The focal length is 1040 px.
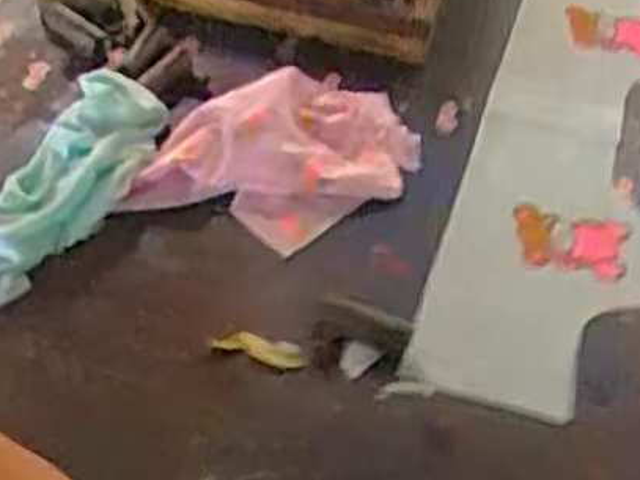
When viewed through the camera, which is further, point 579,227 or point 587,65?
point 587,65

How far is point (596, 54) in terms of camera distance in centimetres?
97.0

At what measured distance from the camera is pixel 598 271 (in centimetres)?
74.8

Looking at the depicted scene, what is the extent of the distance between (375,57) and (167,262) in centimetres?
29.5

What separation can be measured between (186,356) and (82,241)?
0.129m

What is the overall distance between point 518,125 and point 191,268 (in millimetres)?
315

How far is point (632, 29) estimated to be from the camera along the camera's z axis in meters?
0.990

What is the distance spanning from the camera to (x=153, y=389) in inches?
26.43

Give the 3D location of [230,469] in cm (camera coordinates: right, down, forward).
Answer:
(-5.4, 13.9, 63.2)

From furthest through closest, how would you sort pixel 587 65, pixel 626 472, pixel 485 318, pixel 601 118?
pixel 587 65, pixel 601 118, pixel 485 318, pixel 626 472

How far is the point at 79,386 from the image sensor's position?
670mm

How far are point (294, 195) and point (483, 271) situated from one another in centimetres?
15.1

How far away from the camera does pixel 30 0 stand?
3.038 ft

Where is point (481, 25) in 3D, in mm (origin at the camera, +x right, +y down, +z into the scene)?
(143, -189, 911)

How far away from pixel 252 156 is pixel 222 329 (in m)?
0.159

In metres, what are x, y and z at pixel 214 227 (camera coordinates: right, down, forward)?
(-0.077, -0.009, 0.763)

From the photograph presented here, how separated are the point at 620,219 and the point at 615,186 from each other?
4.8 cm

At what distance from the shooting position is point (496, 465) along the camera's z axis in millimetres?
636

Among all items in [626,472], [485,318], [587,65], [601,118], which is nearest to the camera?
[626,472]

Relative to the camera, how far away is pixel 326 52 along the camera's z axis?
932 mm

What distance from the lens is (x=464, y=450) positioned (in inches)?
25.39

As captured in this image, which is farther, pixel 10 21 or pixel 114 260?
pixel 10 21

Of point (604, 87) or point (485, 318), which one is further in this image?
point (604, 87)
